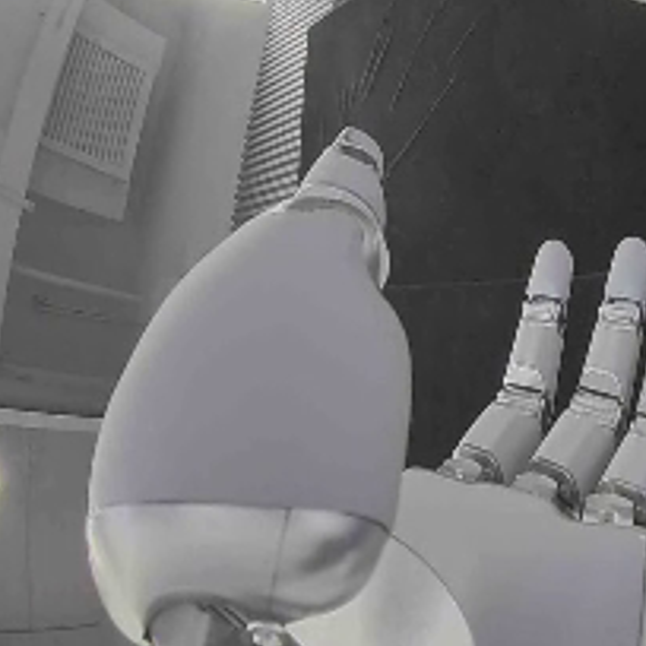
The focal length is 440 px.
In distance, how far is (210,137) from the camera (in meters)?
2.185

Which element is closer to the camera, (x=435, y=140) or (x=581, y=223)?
(x=581, y=223)

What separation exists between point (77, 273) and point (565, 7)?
8.322 feet

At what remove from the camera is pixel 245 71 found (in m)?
2.082

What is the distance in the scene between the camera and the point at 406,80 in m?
1.107

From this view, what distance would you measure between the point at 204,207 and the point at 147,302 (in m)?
0.573

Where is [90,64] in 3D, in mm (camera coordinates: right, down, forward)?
(-1353, -1072, 2100)

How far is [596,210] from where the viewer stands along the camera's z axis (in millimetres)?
679

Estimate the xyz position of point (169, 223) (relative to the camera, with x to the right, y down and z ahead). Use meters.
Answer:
(-0.857, -0.415, 2.320)

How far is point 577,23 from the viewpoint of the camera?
2.299ft

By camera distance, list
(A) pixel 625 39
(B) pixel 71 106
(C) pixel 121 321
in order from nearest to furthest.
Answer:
(A) pixel 625 39, (B) pixel 71 106, (C) pixel 121 321

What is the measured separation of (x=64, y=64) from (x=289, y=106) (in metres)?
1.396

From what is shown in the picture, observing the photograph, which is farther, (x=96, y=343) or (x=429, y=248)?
(x=96, y=343)

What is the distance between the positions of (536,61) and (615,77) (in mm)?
195

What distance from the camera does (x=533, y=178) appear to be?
792 mm

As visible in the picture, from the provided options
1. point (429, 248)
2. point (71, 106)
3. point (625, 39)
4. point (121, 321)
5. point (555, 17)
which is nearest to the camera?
point (625, 39)

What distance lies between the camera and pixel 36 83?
176.4cm

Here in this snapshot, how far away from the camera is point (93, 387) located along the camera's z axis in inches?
93.63

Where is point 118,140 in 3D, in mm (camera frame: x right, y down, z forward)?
(-1185, -770, 2259)

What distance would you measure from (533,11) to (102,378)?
259.8 cm

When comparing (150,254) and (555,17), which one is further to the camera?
(150,254)

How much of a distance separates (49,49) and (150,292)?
3.806 ft

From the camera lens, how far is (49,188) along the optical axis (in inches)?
84.53
